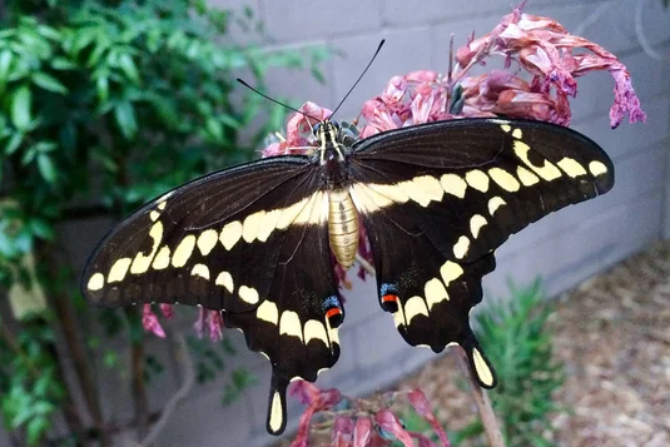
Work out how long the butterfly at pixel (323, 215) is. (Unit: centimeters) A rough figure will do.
12 cm

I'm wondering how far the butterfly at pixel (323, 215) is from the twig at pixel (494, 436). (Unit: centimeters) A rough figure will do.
7 cm

